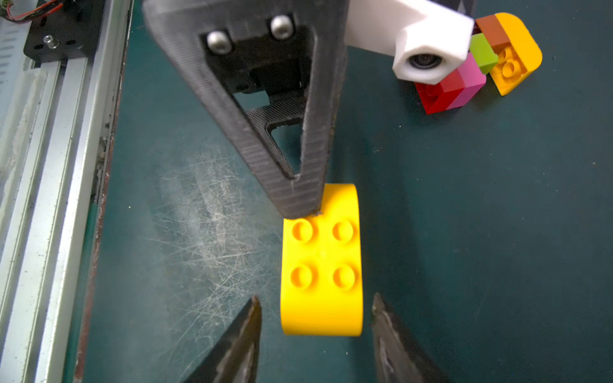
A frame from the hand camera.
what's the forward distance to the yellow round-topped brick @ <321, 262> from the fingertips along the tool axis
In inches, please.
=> 0.2 in.
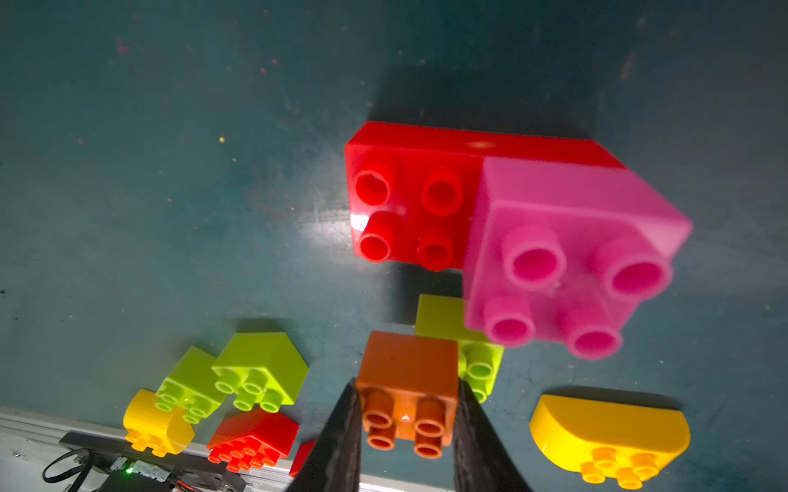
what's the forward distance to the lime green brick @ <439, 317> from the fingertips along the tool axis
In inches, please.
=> 0.7 in.
